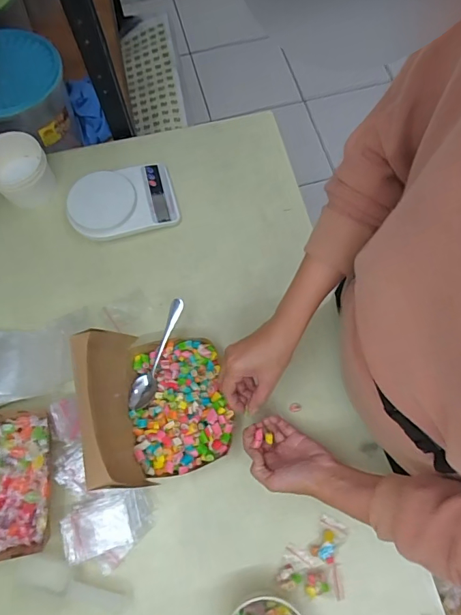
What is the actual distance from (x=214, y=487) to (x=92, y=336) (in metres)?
0.27

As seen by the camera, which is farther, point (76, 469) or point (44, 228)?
point (44, 228)

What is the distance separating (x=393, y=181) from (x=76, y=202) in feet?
1.65

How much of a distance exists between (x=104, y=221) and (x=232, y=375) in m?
0.36

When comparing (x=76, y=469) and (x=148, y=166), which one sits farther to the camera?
(x=148, y=166)

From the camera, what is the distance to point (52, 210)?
2.344 feet

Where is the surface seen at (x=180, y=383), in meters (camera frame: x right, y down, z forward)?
(-0.071, 0.107, 0.596)

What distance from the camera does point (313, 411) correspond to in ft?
2.03

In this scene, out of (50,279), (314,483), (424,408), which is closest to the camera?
(424,408)

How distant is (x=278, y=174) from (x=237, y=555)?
23.51 inches

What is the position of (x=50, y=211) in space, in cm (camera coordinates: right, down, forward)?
(-30.5, -16.2, 71.5)

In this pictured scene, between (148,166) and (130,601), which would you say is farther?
(148,166)

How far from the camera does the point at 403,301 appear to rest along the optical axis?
33.6 cm

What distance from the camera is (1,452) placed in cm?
57.6

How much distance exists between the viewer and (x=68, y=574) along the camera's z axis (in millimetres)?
543

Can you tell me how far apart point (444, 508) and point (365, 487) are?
9.3 cm

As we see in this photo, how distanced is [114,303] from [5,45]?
1.664 feet

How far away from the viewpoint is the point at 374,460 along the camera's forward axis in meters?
0.59

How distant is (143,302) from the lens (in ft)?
2.23

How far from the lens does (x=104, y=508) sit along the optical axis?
56.0cm

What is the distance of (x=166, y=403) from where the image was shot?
58.5cm

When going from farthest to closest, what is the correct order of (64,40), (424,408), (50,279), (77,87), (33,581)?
(64,40), (77,87), (50,279), (33,581), (424,408)

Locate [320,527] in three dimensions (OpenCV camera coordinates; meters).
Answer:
(0.120, 0.294, 0.566)
